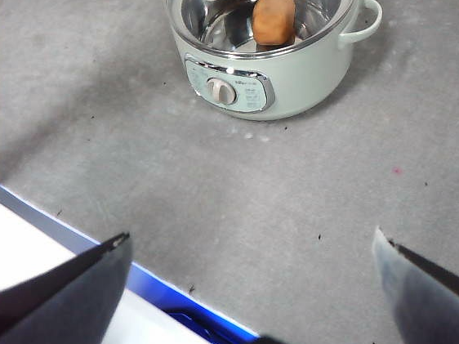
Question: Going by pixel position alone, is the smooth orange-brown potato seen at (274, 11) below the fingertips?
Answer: No.

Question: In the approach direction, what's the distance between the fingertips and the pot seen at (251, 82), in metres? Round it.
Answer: 0.32 metres more.

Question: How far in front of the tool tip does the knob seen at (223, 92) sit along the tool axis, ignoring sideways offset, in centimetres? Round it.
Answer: Around 34 centimetres to go.

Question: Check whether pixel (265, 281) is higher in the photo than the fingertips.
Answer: No.

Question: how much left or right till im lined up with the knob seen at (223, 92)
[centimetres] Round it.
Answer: 4 centimetres to the left, more or less.

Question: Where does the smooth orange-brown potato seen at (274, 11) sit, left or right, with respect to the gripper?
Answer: Right, that's it.

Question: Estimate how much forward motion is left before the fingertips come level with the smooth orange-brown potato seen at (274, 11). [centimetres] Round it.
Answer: 42 centimetres along the approach axis.

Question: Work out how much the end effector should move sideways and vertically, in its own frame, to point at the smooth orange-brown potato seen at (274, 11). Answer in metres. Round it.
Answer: Shift 0.02 metres to the right and 0.09 metres up.

